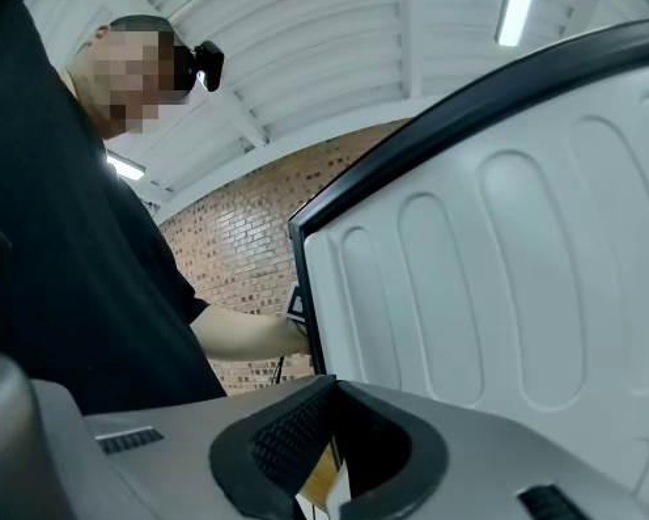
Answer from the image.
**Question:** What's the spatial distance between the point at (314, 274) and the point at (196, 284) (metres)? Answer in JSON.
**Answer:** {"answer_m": 2.378}

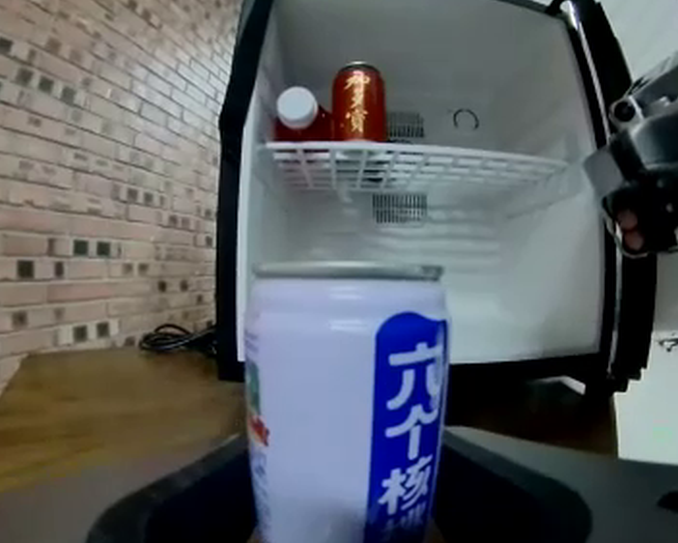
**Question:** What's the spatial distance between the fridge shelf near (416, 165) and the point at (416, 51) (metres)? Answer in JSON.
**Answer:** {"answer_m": 0.212}

